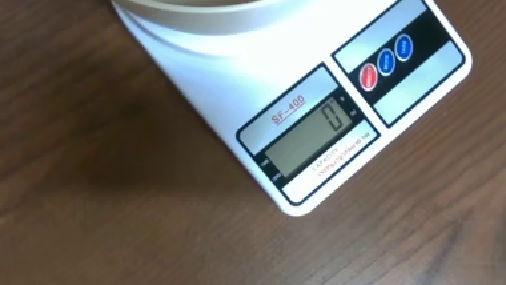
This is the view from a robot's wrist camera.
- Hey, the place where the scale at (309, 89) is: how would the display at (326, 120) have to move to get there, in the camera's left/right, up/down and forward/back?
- left by 0.010 m; up by 0.018 m; back by 0.002 m
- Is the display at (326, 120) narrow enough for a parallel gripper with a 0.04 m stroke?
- yep
